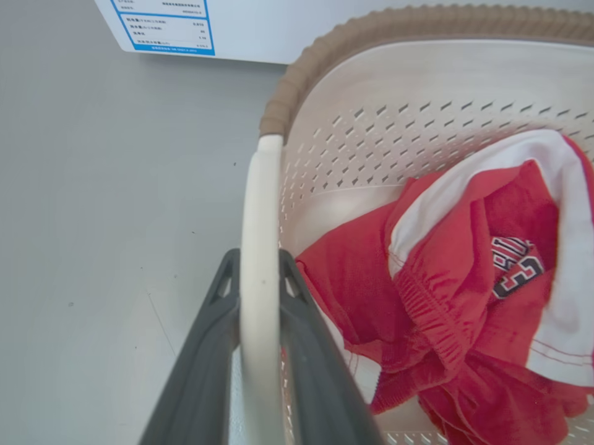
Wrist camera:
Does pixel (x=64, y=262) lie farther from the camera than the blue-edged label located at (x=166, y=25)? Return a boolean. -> true
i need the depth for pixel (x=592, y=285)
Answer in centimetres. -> approx. 17.3 cm
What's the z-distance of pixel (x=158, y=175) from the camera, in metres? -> approx. 0.257 m
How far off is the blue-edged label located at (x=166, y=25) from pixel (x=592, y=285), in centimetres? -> approx. 30.6 cm
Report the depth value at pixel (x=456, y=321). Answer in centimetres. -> approx. 16.7 cm
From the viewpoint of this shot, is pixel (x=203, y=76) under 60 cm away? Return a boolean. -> true
